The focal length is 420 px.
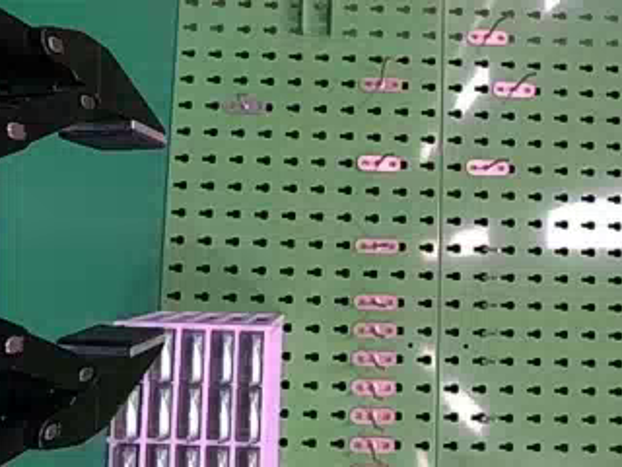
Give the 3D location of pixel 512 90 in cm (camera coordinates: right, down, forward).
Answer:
(37.4, -26.5, 75.1)

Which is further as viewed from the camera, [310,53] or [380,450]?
[310,53]

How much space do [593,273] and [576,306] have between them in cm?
6.8

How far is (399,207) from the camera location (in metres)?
0.749

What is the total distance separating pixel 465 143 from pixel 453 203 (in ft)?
0.374

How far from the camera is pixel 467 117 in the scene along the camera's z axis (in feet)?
2.471

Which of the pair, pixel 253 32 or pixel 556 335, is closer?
pixel 556 335

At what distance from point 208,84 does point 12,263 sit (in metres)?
0.442

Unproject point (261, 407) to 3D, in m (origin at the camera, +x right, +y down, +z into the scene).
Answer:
(-0.067, 0.241, 0.583)

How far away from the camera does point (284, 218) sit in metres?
0.758

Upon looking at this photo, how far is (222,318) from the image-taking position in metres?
0.682

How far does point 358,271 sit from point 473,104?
37.4 cm

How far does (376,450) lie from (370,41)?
736mm

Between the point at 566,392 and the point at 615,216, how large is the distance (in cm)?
33.0

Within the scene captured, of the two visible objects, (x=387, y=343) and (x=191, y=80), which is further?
(x=191, y=80)

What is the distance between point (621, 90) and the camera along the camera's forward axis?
2.427ft

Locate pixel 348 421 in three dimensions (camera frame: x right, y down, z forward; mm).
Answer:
(67, 328, 726)

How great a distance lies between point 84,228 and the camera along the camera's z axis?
58.9cm

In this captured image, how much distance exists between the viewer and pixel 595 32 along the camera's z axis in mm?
750

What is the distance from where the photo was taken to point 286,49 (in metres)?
0.783

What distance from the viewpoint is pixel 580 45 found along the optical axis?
75.0 cm
